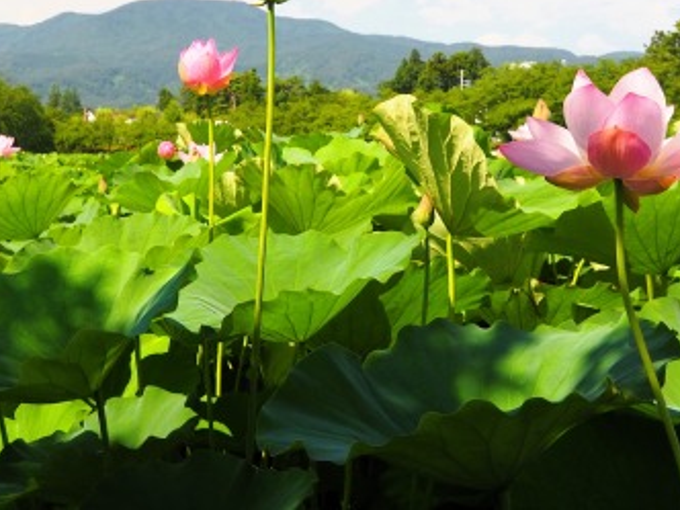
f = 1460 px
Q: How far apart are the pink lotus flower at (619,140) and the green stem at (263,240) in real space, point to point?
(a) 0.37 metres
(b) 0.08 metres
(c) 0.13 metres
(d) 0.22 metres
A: (a)
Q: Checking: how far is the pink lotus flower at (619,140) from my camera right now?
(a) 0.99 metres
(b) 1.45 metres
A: (b)
